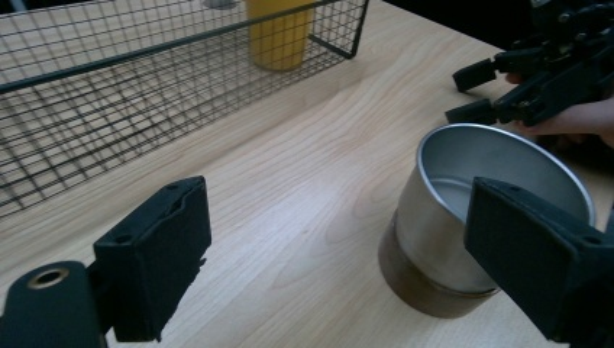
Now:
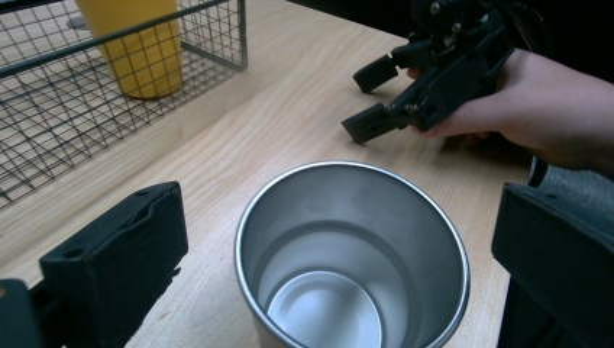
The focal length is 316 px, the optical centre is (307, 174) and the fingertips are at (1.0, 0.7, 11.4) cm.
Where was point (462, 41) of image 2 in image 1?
[581, 50]
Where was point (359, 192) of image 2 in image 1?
[491, 152]
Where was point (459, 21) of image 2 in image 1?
[585, 30]
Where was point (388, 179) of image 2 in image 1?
[521, 144]
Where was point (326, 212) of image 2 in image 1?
[455, 168]
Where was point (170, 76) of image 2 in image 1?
[295, 55]
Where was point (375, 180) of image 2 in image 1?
[509, 144]
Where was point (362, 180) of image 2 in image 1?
[497, 143]
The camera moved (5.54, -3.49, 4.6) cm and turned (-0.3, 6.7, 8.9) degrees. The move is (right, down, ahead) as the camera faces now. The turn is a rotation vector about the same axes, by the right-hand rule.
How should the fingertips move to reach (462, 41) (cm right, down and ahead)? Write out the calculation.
Same point in image 1: (581, 50)
Lens distortion: small
With the camera's turn undone = (581, 50) rotated by (0.3, -6.7, -8.9) degrees = (503, 24)
Parallax in x = 503 - 462 = 41 px
Pixels from centre = 503 - 307 = 196 px
Depth = (focal length · move right - pixels from centre · move ahead) / parallax = (316 · 5.54 - 196 · 4.6) / 41 = (1750.64 - 901.6) / 41 = 849.04 / 41 = 20.7 cm
Right of the camera ≈ 10.3 cm
Down from the camera ≈ -8.8 cm
Offset = (right, down, depth) - fingertips = (10.3, -8.8, 20.7) - (1.0, 0.7, 11.4) = (9.3, -9.5, 9.3) cm
Is that point where the fingertips would close? no
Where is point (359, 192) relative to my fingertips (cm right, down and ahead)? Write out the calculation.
Same point in image 1: (491, 152)
Lens distortion: small
With the camera's turn undone = (491, 152) rotated by (0.3, -6.7, -8.9) degrees = (439, 128)
Parallax in x = 439 - 359 = 80 px
Pixels from centre = 439 - 307 = 132 px
Depth = (focal length · move right - pixels from centre · move ahead) / parallax = (316 · 5.54 - 132 · 4.6) / 80 = (1750.64 - 607.2) / 80 = 1143.44 / 80 = 14.3 cm
Right of the camera = (x - centre x) · depth / focal length = (359 - 307) · 14.3 / 316 = 2.4 cm
Down from the camera = (y - centre y) · depth / focal length = (192 - 174) · 14.3 / 316 = 0.8 cm
Offset = (right, down, depth) - fingertips = (2.4, 0.8, 14.3) - (1.0, 0.7, 11.4) = (1.4, 0.1, 2.9) cm
Is that point where the fingertips would close? no
